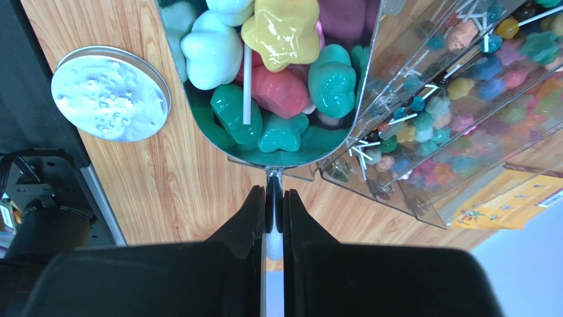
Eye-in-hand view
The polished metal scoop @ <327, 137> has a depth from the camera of 11.6 cm.
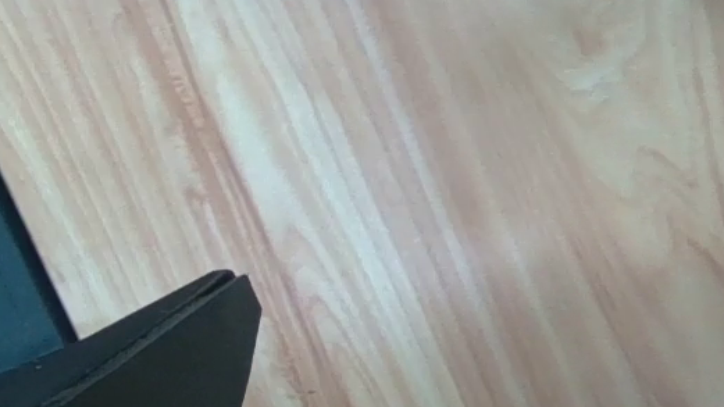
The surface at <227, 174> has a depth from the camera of 25.9 cm.
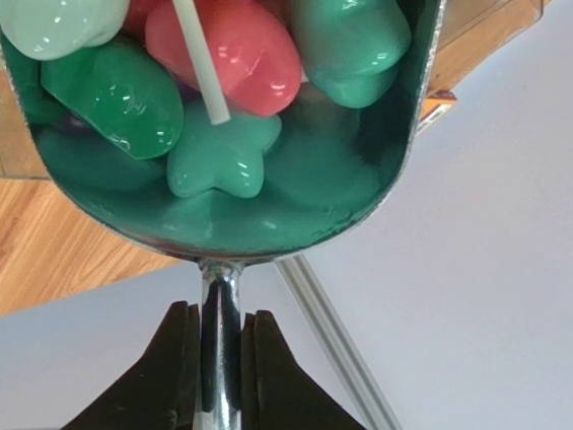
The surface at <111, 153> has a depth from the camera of 11.4 cm.
